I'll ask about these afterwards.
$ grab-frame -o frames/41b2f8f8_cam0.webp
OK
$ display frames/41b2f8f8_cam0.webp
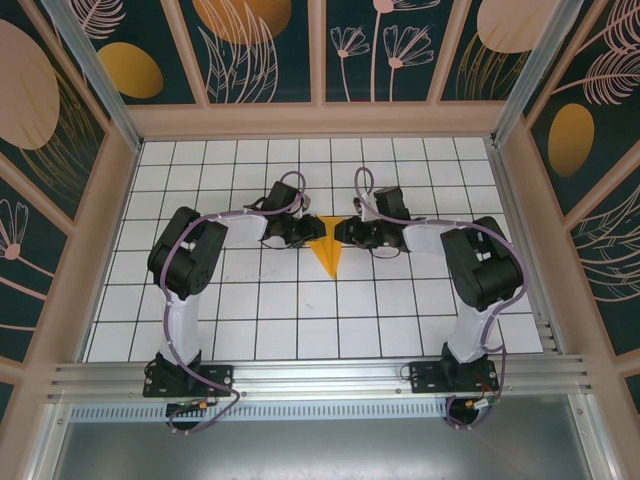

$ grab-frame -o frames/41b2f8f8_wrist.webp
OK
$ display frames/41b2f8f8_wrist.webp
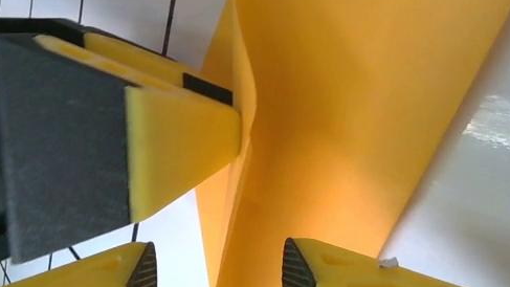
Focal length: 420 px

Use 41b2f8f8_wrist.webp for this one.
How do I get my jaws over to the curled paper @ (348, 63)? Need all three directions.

1.5 inches right, then 1.2 inches up, then 1.8 inches forward.

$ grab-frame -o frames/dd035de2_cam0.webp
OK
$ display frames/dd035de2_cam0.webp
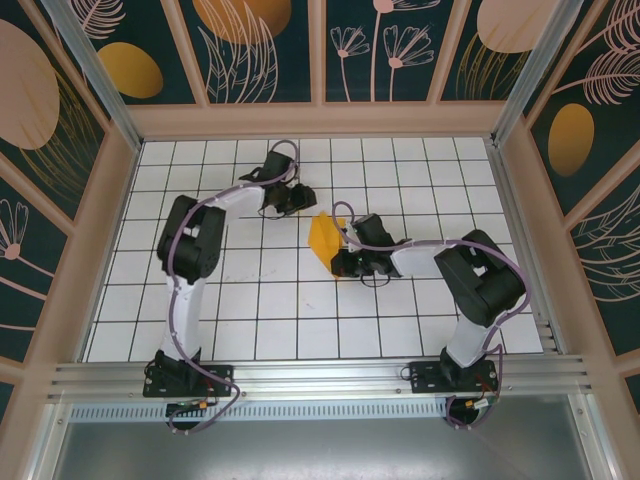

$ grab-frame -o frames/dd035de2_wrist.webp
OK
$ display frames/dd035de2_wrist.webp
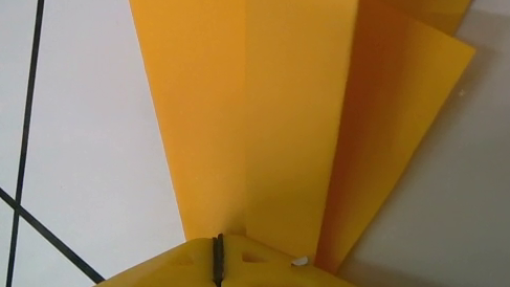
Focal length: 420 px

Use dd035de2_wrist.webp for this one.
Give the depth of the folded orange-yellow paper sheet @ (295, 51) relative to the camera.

3.0 inches.

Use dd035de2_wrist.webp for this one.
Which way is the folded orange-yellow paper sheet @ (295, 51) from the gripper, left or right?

Right.

